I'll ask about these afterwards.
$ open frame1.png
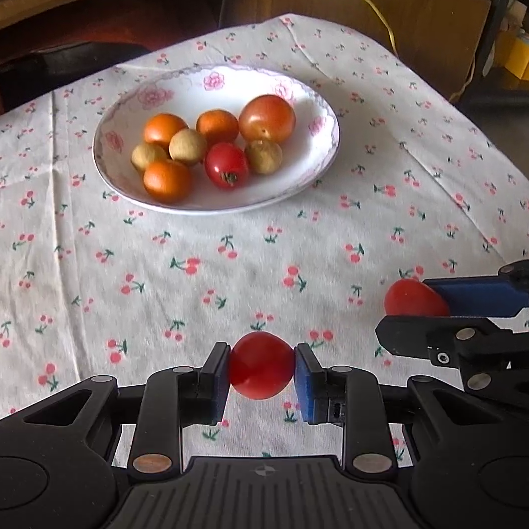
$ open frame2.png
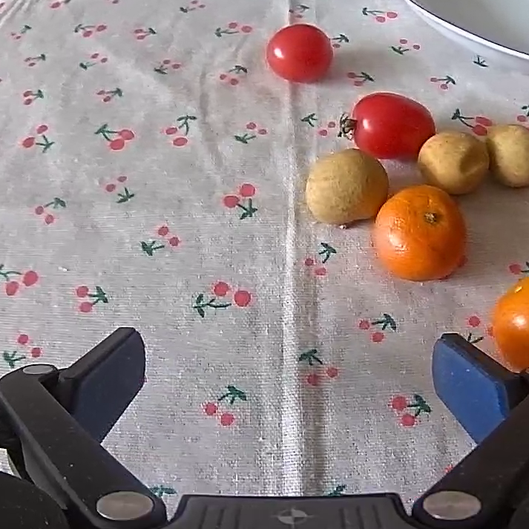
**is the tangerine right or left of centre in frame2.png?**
Right

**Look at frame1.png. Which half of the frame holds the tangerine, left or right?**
Left

